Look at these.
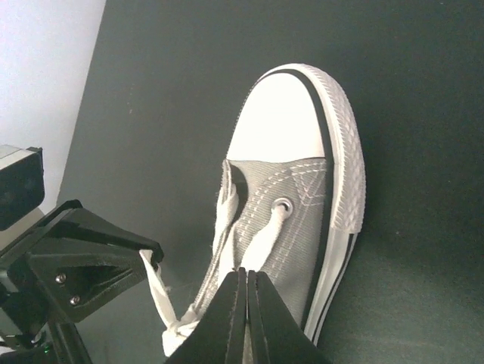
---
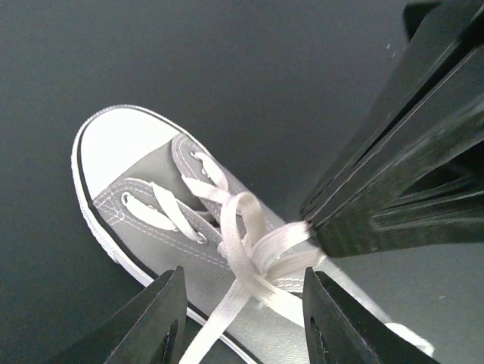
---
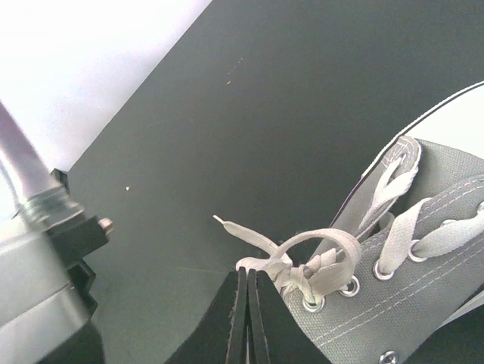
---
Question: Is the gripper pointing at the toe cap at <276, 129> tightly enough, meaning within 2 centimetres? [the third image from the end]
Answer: Nope.

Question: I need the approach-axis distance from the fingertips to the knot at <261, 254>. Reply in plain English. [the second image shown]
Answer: Something like 2.0 centimetres.

